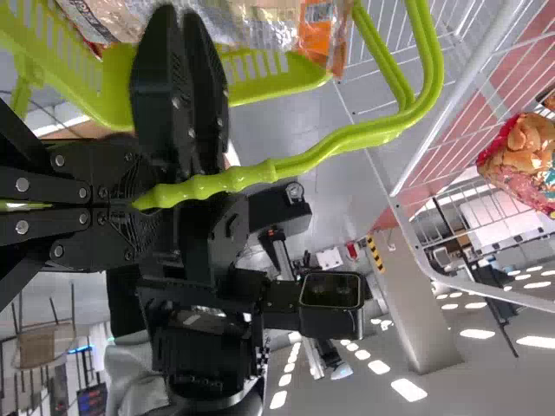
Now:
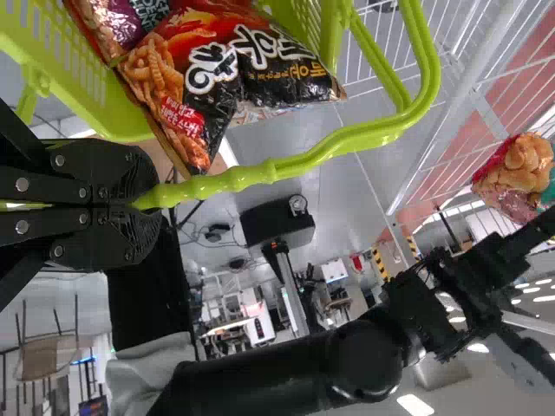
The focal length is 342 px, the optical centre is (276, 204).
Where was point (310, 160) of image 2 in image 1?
moved
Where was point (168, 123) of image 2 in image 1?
moved
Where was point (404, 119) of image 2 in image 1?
moved
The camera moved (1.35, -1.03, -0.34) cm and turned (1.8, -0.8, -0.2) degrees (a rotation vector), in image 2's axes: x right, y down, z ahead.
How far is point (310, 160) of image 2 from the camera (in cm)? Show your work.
Same point in image 1: it moved, so can't triangulate
Depth ≈ 17.7 cm
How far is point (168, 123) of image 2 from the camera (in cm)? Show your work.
Same point in image 1: it moved, so can't triangulate
Depth ≈ 24.7 cm
